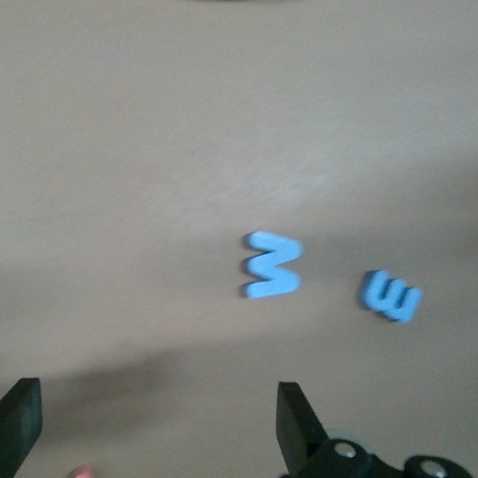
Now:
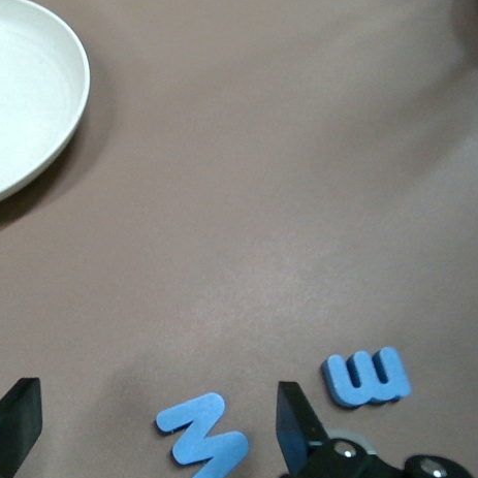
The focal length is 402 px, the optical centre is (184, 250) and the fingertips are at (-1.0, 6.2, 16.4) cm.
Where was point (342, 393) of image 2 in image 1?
[367, 297]
